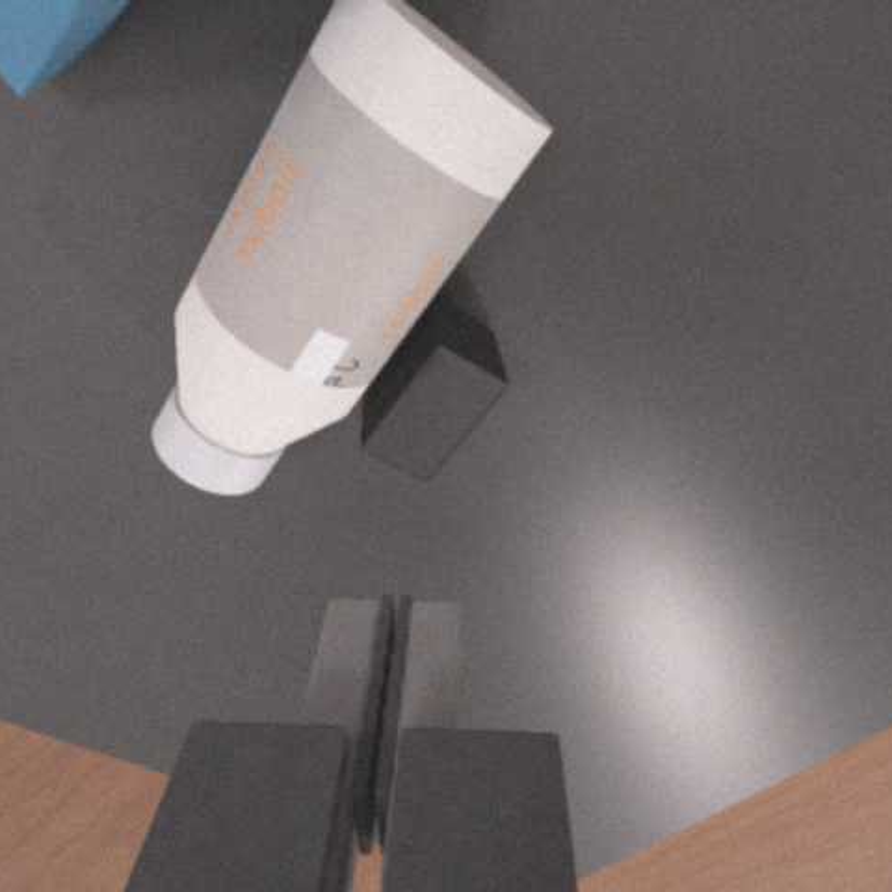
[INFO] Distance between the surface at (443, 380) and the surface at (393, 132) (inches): 2.3 in
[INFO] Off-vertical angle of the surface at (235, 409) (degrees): 65 deg
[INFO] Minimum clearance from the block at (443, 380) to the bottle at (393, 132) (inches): 0.3 in
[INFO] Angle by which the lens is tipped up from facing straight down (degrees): 37 deg
